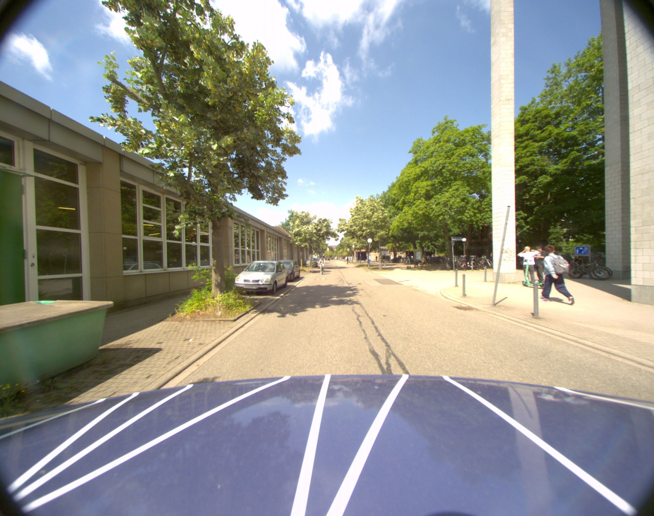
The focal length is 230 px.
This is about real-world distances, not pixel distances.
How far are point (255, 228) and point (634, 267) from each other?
2012 cm

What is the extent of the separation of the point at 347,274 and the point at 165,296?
14.5 metres

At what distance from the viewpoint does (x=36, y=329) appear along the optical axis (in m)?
2.85

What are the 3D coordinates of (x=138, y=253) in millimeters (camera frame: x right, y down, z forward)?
(-6592, -249, 7983)

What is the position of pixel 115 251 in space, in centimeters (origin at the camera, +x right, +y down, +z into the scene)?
(-614, -26, 665)

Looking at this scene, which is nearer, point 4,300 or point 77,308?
point 4,300

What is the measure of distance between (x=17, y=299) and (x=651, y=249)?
49.4 feet

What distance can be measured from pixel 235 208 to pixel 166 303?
7625mm

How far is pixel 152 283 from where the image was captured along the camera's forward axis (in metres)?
8.39

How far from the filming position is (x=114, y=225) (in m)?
6.64

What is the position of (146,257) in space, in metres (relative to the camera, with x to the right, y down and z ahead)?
(-6.58, -0.13, 8.32)

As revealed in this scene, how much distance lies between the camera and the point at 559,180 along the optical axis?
18.0 m

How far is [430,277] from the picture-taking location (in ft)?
53.1

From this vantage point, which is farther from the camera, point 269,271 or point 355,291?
point 269,271

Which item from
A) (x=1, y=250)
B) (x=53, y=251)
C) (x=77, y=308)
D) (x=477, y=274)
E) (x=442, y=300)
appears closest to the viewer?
(x=1, y=250)

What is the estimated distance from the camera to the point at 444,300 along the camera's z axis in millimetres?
8721

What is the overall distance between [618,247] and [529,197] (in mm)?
10325

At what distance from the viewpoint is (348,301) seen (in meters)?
8.67

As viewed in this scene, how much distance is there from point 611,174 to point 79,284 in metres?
21.7

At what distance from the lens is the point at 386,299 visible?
8850 mm

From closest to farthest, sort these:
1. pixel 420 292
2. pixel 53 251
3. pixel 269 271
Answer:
pixel 53 251, pixel 420 292, pixel 269 271

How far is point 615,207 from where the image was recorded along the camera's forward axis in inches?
440
